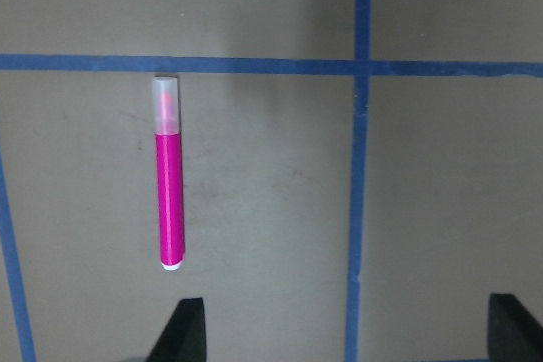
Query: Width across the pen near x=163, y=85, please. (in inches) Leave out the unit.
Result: 0.6
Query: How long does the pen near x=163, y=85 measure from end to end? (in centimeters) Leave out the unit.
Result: 13.4
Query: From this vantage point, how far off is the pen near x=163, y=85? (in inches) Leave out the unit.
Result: 11.5
